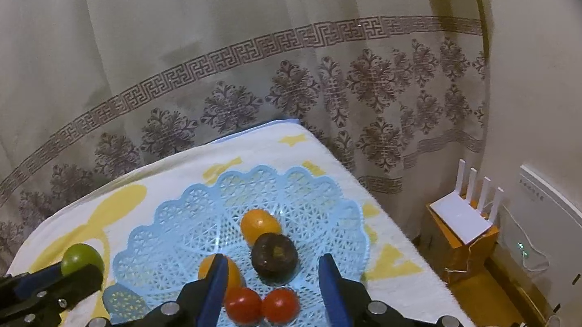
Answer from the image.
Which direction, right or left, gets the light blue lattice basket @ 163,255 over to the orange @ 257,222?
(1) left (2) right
(2)
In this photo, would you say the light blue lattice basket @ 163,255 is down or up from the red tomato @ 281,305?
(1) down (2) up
(2)
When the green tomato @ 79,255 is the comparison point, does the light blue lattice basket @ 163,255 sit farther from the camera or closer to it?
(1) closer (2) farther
(2)
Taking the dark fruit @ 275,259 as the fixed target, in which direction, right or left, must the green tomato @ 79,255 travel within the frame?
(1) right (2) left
(1)
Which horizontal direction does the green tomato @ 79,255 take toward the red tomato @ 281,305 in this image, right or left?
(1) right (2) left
(1)
